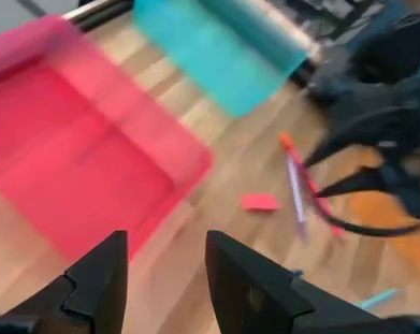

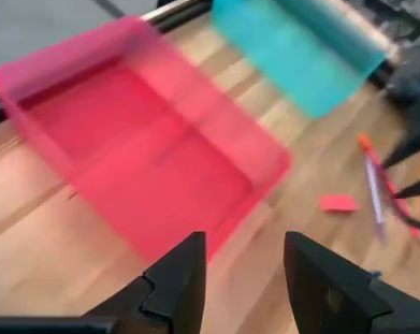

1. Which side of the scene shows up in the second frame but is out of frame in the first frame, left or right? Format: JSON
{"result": "left"}
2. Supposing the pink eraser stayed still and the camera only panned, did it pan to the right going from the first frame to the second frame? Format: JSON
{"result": "no"}
